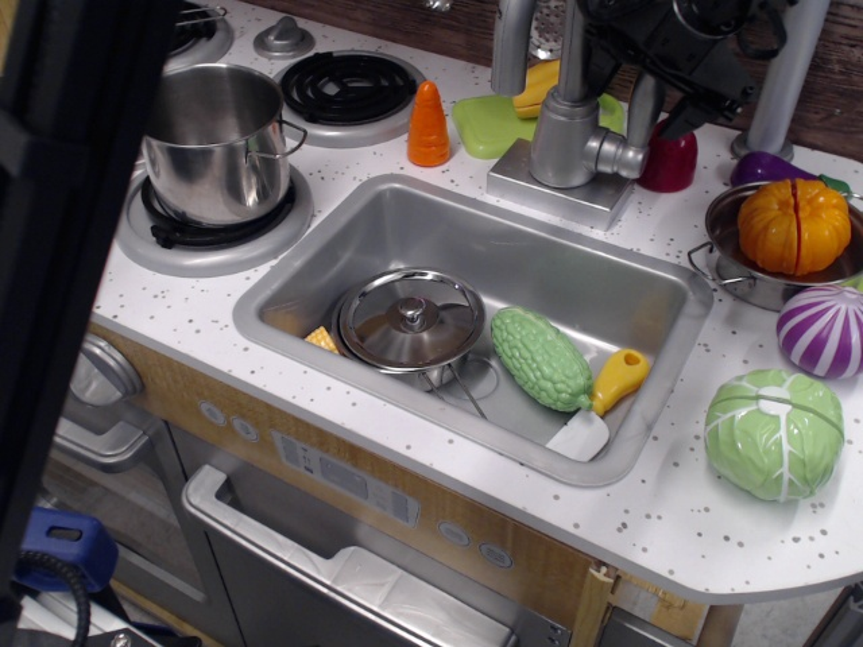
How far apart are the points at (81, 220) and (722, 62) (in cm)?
40.3
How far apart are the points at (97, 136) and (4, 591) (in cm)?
12.0
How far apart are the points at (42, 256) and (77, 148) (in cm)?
2.4
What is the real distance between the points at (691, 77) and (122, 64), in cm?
38.2
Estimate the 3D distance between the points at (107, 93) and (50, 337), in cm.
5.5
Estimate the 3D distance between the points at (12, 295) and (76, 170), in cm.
2.9
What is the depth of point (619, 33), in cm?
47.0
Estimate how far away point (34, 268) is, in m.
0.166
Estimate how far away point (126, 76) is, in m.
0.160
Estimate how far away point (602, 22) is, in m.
0.473
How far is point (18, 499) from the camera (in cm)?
19.4
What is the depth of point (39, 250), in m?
0.165
